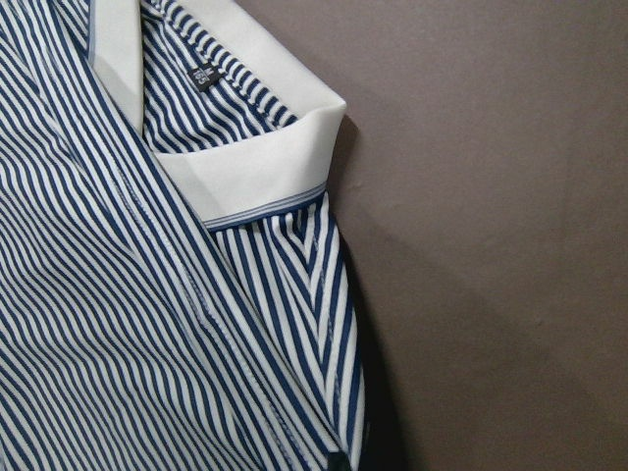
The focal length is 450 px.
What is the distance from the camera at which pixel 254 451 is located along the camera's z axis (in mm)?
213

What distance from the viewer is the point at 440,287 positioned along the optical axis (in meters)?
0.185

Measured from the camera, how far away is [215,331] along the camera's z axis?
0.731 feet

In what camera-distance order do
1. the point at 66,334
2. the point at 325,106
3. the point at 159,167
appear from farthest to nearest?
1. the point at 66,334
2. the point at 159,167
3. the point at 325,106

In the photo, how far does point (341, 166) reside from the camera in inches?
8.07

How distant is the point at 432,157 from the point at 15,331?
0.258 meters

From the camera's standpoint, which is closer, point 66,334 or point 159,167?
point 159,167

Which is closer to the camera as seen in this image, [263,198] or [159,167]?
[263,198]

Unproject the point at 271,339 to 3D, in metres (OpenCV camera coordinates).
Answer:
(-0.021, 0.050, 0.216)

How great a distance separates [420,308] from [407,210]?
4.1 cm

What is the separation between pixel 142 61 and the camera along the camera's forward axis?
0.250 meters

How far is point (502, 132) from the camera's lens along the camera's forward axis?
18.1 cm

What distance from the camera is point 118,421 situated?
253mm

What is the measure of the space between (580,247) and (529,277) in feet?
0.068

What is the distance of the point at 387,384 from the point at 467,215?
77 mm

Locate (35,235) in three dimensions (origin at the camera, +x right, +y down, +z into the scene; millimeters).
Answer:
(-164, 1, 265)

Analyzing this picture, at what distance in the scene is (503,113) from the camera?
18.1 centimetres

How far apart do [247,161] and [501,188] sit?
0.111m

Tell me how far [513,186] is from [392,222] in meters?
0.050

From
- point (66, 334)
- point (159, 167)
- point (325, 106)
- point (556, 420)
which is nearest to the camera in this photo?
point (556, 420)

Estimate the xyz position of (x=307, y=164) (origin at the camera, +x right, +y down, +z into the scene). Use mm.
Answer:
(-3, -30, 198)

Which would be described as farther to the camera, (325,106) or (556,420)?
(325,106)

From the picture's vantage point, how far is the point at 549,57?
177 mm
